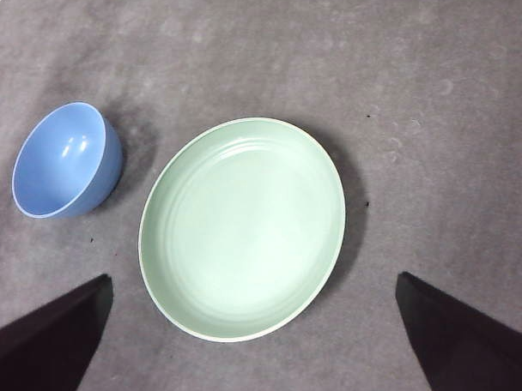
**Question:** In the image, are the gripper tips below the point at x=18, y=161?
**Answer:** Yep.

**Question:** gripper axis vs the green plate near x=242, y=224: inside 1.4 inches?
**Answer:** Nope.

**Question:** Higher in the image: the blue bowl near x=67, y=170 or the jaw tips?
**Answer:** In the image, the blue bowl near x=67, y=170 appears higher than the jaw tips.

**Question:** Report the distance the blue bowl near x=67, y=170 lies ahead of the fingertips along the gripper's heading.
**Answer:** Something like 13.5 inches.

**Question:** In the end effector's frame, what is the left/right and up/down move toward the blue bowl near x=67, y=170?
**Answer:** The gripper should go 8.9 inches left and 2.9 inches down.

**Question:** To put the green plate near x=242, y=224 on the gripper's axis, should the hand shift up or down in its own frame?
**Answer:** Shift down.

